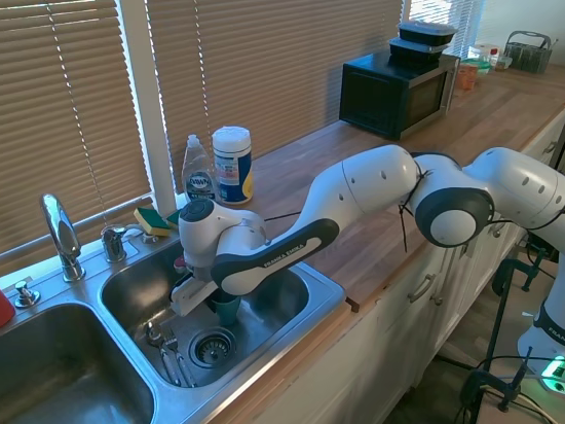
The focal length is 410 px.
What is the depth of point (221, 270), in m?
0.76
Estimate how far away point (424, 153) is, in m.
0.78
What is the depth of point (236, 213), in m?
0.84
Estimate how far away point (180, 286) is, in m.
0.89
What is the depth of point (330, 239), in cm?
73.2
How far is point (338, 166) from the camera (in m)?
0.75
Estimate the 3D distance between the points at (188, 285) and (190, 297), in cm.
4.1
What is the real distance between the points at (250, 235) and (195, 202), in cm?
13.0
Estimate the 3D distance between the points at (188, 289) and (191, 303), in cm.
5.1
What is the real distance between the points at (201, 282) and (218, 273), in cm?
18.2
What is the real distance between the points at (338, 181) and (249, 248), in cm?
21.2
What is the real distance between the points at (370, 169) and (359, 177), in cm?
2.4
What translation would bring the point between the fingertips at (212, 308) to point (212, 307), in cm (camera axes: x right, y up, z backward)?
0.3, 1.0, 2.4
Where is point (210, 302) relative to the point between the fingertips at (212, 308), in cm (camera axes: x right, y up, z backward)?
0.1, 2.8, 4.2
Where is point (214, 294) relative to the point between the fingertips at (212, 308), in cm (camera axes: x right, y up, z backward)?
1.1, 4.6, 4.3
